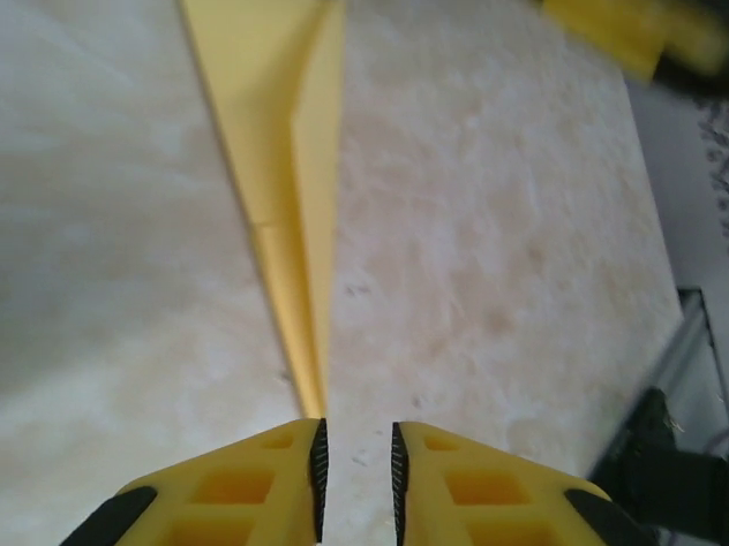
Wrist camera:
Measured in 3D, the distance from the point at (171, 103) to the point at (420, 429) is 155 millimetres.
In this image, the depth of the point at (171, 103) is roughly 173 millimetres.
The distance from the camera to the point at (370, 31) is 247 millimetres.
